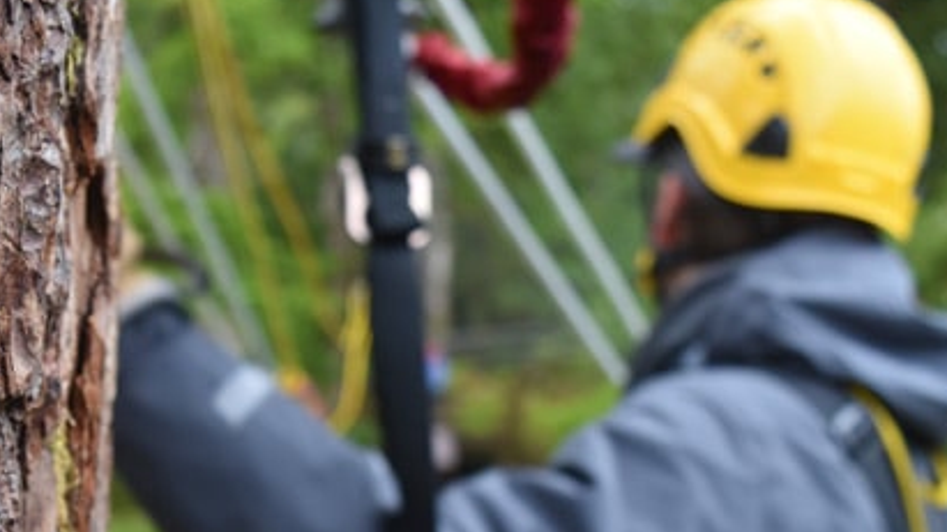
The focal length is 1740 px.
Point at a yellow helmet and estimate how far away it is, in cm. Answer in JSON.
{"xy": [800, 104], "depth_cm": 175.9}
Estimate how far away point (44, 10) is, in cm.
83.5
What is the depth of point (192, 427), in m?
1.345
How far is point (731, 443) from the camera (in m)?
1.411
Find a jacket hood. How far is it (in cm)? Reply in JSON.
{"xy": [835, 328], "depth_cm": 154.4}
